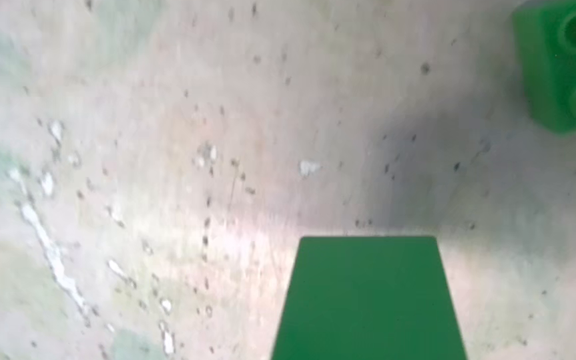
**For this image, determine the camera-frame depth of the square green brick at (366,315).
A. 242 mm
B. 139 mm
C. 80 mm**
C

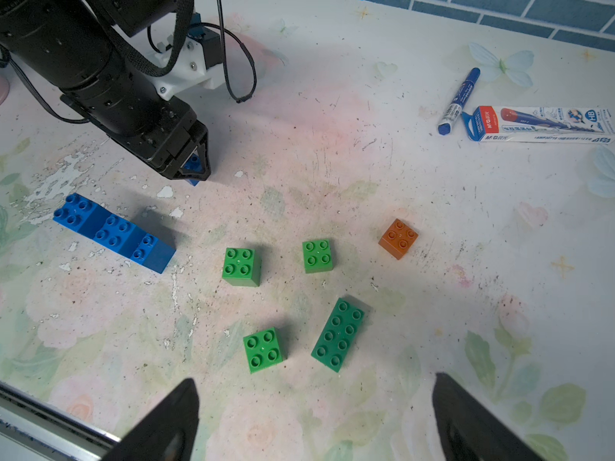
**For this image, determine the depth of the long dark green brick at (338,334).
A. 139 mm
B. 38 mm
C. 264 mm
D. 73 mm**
C

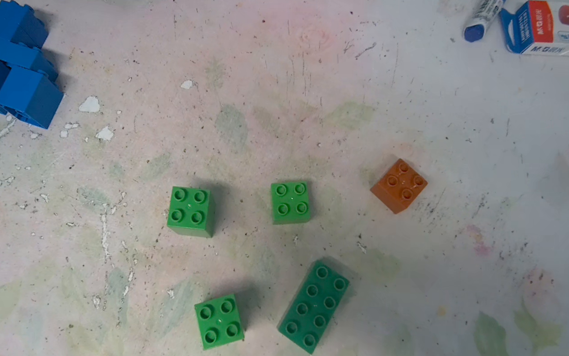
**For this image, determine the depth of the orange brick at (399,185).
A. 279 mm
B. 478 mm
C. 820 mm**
A

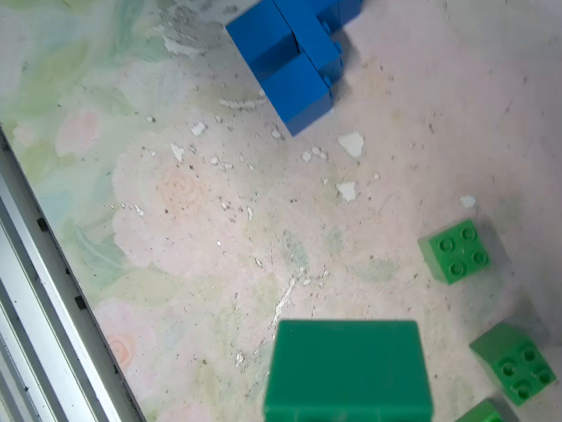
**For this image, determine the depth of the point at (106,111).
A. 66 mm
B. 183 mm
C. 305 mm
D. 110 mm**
C

